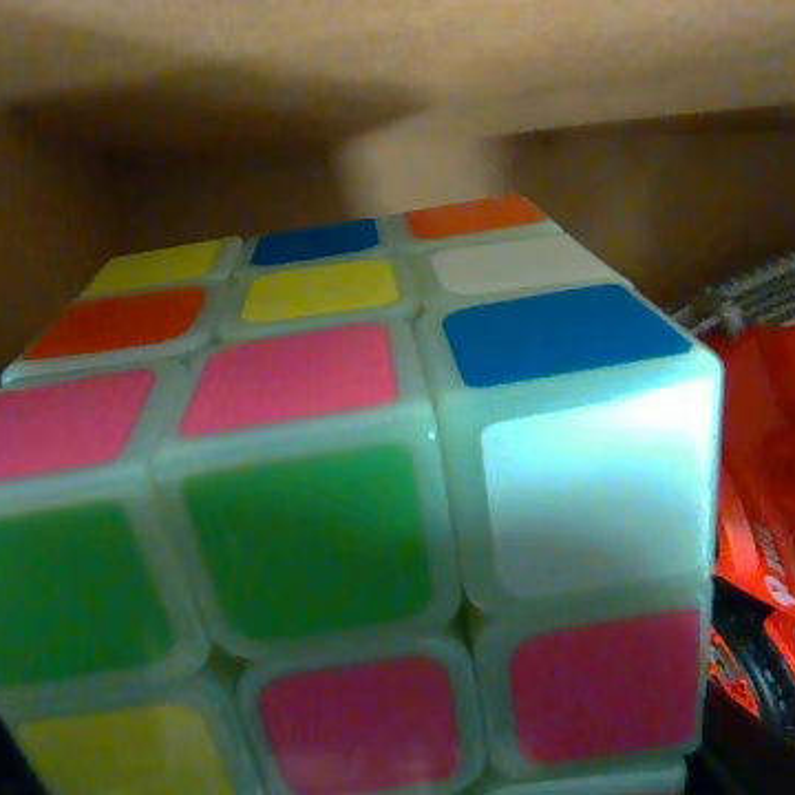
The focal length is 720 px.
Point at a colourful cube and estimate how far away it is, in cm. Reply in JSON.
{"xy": [20, 526], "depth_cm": 4.9}
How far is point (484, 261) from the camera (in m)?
0.075
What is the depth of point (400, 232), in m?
0.089
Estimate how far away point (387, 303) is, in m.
0.067
